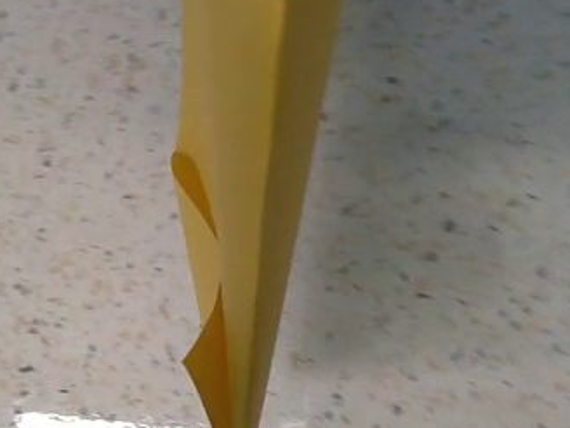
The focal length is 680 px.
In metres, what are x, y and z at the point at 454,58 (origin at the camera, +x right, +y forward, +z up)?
(0.046, 0.195, 0.042)

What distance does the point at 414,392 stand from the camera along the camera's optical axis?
0.205 m

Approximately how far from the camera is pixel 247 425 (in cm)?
8.0

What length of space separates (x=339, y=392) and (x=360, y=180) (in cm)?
6.5

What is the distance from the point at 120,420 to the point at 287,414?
0.190 ft

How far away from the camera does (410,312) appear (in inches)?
8.00

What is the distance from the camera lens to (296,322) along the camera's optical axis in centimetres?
21.0

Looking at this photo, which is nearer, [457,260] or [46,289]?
[457,260]

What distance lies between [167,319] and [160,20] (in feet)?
0.305

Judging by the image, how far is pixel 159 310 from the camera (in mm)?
217

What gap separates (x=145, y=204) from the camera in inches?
8.46

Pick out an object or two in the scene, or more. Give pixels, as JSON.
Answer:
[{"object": "folded paper", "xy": [263, 98]}]

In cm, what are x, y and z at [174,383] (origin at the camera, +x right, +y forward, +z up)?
(-3.6, 21.8, -5.6)

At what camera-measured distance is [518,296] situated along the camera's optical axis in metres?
0.197

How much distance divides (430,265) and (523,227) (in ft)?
0.090

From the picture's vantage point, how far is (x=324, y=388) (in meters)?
0.210

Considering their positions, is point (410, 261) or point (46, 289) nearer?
point (410, 261)
